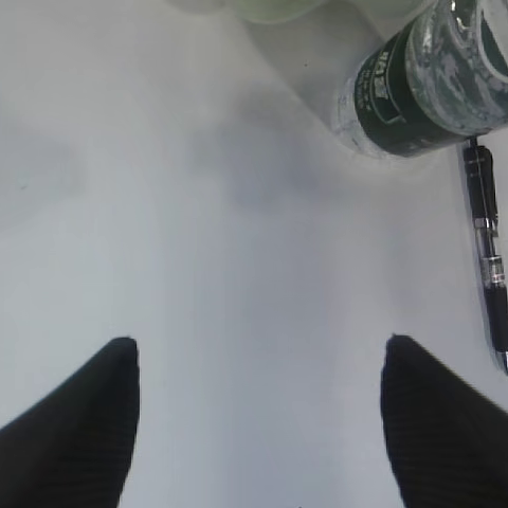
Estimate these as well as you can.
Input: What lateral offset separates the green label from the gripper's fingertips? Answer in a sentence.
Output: My estimate is 6.2 cm right.
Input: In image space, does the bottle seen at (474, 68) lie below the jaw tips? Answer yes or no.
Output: No.
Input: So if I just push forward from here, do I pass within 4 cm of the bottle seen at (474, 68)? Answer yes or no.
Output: no
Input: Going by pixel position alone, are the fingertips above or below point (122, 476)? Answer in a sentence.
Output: The fingertips appear above point (122, 476) in the photo.
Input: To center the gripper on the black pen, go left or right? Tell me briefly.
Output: Right, I think.
